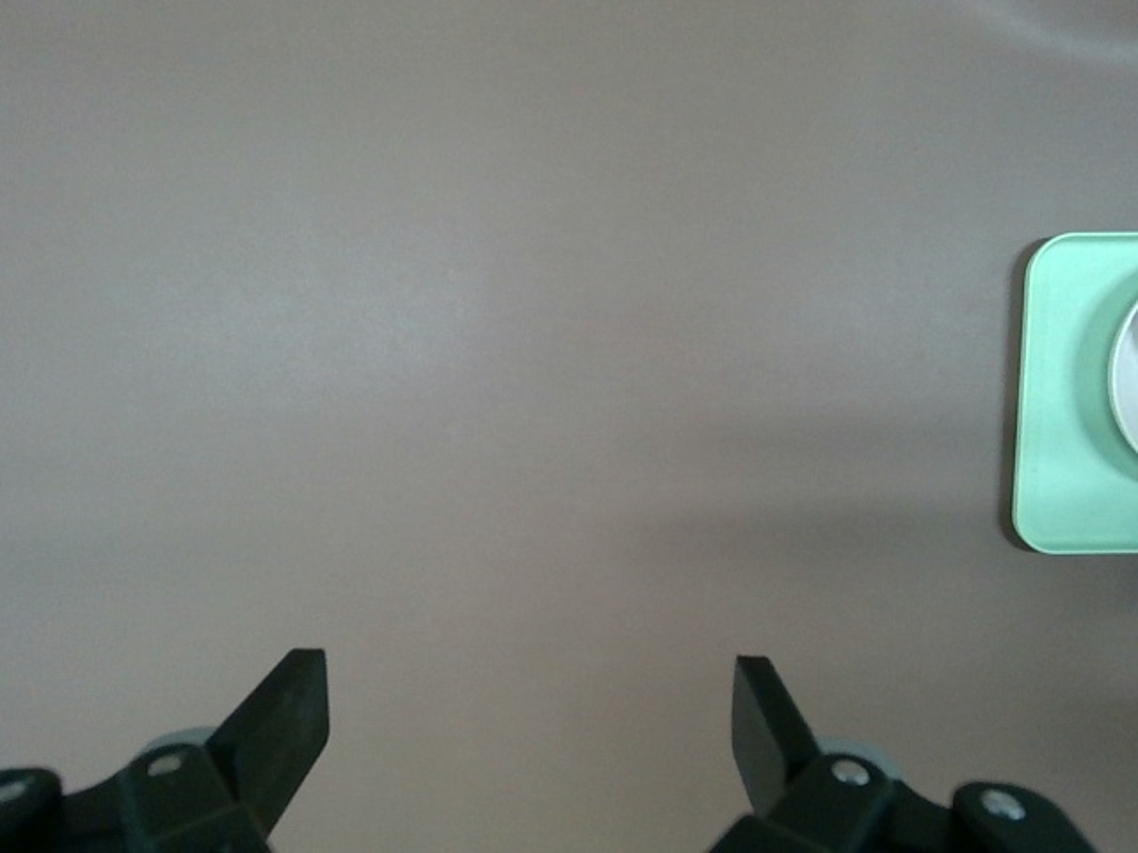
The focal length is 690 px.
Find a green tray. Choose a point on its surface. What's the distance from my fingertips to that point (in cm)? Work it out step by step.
Where the fingertips would meet: pixel (531, 694), depth ≈ 16.4 cm
Green tray: pixel (1076, 466), depth ≈ 57.6 cm
Forward = object depth - fingertip depth = 57.6 - 16.4 = 41.2 cm
Right of the fingertips ≈ 43.4 cm
Down from the fingertips ≈ -3.5 cm
Straight-line distance = √(forward² + right² + down²) = √(41.2² + 43.4² + (-3.5)²) = 59.9 cm
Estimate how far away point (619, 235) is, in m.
0.562
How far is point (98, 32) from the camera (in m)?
0.547
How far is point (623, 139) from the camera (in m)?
0.555
